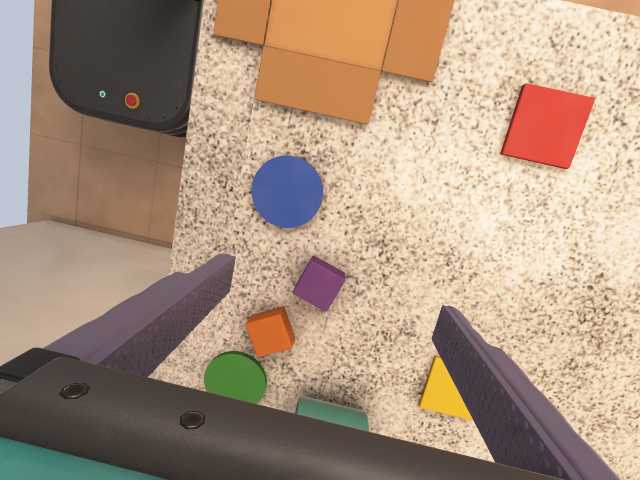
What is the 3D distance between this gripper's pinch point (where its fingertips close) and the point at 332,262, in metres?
0.230

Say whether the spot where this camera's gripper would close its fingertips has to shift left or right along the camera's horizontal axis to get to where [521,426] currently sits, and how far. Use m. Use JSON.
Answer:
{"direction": "right", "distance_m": 0.057}

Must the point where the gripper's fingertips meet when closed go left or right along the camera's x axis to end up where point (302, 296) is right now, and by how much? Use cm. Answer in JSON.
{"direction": "left", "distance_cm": 3.1}

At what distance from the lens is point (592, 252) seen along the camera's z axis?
409 millimetres

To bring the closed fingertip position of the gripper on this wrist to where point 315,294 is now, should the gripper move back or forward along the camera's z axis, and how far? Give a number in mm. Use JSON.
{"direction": "forward", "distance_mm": 208}

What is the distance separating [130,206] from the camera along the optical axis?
1.400 m

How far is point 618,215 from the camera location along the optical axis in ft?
1.307

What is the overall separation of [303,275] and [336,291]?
0.046 meters

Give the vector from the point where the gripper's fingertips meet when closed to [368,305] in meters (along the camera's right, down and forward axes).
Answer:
(0.056, 0.052, 0.238)

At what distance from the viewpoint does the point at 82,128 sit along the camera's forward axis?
4.426 ft

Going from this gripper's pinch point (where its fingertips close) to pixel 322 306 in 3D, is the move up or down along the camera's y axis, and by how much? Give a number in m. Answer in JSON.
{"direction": "down", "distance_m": 0.048}

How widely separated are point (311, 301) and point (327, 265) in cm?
5.0

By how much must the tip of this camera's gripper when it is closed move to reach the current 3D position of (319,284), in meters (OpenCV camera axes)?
(-0.009, 0.019, 0.205)

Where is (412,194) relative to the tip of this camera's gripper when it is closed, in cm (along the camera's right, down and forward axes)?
(10.6, -9.2, 20.5)

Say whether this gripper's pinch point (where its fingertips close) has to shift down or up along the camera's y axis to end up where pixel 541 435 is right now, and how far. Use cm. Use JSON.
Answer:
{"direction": "down", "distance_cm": 2.4}

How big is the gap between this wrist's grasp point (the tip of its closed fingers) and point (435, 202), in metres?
0.259

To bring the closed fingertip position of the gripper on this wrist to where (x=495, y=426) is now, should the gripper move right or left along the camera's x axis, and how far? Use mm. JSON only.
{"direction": "right", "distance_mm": 56}

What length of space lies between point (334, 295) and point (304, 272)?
0.047m

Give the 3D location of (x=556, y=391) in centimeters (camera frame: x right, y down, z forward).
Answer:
(32.1, 20.6, 44.8)

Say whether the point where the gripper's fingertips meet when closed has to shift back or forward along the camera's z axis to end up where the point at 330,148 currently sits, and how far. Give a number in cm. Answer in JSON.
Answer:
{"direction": "forward", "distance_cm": 20.2}
